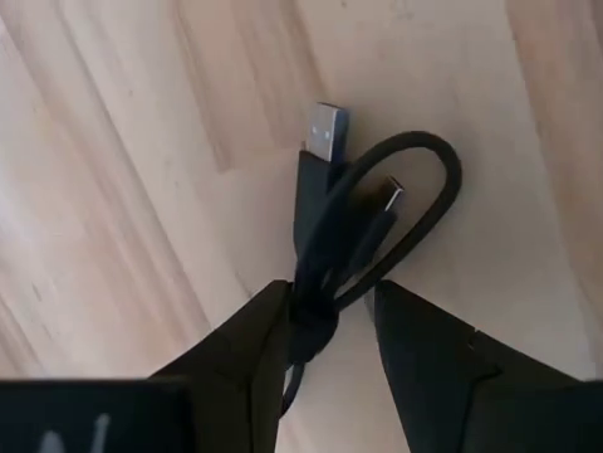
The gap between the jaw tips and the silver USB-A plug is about 1.8 inches.
